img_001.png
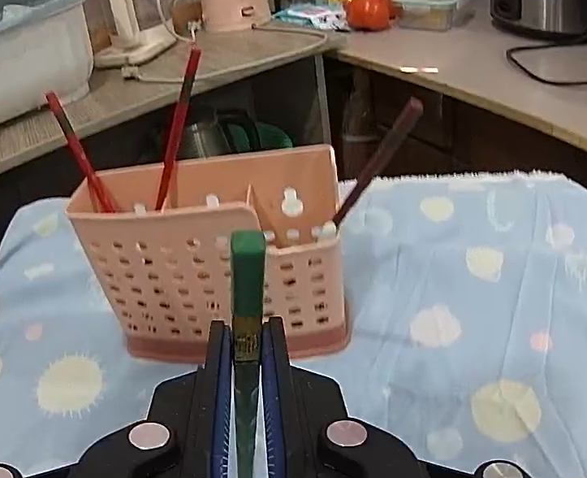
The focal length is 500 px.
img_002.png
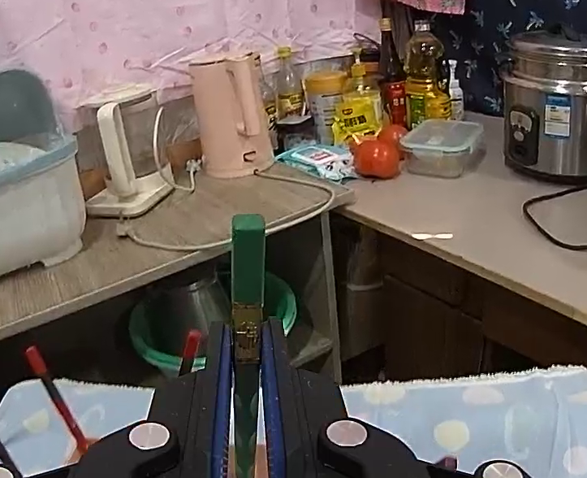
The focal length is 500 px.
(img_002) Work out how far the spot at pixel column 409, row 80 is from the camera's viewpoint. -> 111.2 cm
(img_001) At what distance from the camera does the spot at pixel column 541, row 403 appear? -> 31.6 cm
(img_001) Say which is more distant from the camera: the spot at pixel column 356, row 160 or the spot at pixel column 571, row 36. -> the spot at pixel column 356, row 160
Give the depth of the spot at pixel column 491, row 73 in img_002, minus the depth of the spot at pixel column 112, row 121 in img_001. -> 52.4 cm
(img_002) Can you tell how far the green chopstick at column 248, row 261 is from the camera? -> 10.9 cm
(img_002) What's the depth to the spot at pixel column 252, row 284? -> 11.1 cm
